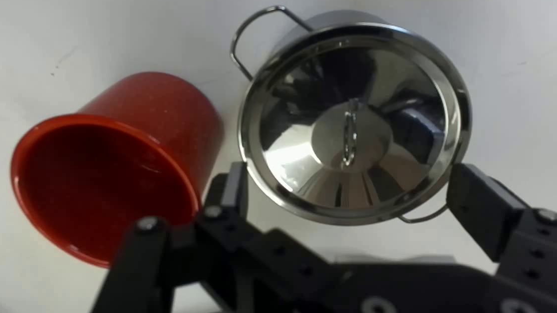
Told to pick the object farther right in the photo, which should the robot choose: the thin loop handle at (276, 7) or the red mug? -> The thin loop handle.
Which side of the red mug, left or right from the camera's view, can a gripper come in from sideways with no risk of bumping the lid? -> Left.
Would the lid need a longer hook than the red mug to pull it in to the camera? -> No.
